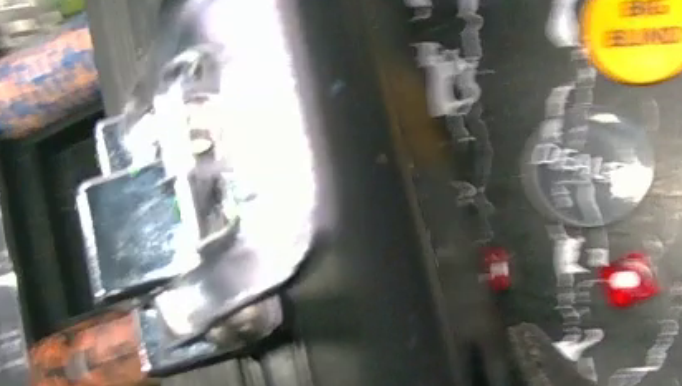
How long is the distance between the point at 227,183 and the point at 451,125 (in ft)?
0.756

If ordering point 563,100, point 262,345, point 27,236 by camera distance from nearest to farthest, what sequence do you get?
point 262,345
point 563,100
point 27,236

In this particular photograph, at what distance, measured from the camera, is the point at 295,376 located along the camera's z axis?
0.095 meters

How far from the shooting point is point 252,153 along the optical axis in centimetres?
10.1

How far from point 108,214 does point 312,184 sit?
3.1 cm

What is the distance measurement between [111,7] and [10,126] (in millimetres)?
288

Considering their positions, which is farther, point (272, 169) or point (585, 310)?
point (585, 310)

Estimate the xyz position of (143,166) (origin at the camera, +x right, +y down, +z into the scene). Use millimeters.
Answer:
(-27, -3, 106)

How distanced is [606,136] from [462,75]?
7.0cm

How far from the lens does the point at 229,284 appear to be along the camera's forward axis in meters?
0.097

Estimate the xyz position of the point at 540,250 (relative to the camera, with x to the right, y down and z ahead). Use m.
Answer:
(0.084, 0.024, 0.295)

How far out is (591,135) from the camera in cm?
29.0

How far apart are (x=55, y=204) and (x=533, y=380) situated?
1.063ft

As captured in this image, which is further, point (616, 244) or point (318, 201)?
point (616, 244)

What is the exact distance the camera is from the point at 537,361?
0.366ft

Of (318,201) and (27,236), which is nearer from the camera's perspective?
(318,201)

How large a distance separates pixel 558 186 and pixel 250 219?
8.72 inches

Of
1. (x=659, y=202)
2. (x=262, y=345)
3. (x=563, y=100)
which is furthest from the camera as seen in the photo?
(x=563, y=100)

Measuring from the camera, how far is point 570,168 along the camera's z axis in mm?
293

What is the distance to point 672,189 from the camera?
10.73 inches

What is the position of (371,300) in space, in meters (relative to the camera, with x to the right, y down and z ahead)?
(0.004, 0.015, 0.097)

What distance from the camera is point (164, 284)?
102 millimetres

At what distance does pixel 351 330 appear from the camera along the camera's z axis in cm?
9.6
